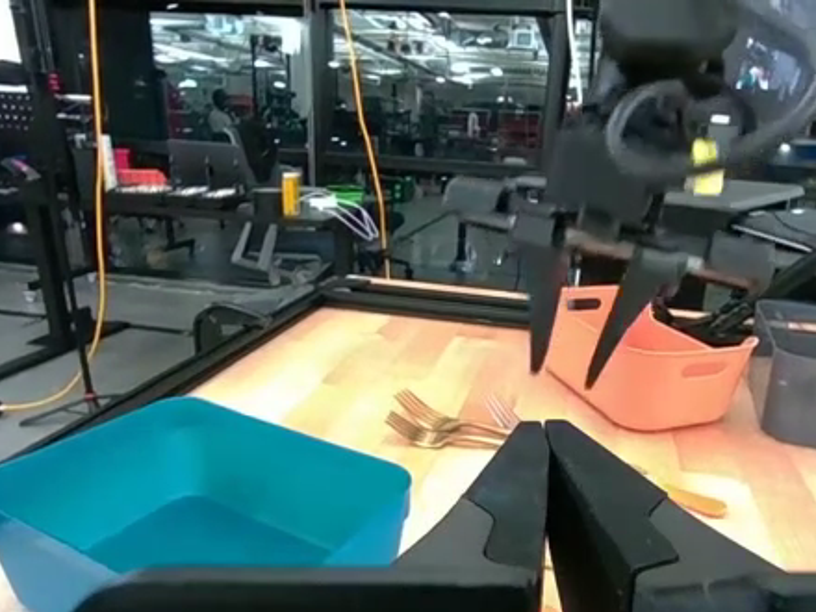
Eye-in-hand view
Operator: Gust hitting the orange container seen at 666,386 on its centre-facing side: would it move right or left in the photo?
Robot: Right
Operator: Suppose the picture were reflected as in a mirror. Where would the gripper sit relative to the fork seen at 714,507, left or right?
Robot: Right
